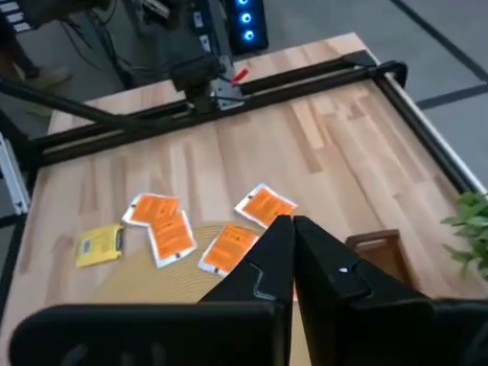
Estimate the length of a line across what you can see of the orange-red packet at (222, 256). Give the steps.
Actual size ~ 8.1 cm
Edge pixels: (211, 271), (244, 229)
Size in the image = sqrt((244 - 211)**2 + (271 - 229)**2) = 53 px
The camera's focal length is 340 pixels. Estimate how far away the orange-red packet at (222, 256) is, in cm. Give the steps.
Distance = focal length * actual size / size in the image = 340 * 8.1 / 53 = 52.0 cm
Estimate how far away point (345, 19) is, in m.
2.500
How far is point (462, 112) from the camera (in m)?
1.778
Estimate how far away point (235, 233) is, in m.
0.536
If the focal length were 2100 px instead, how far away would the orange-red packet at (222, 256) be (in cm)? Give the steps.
Distance = focal length * actual size / size in the image = 2100 * 8.1 / 53 = 320.9 cm
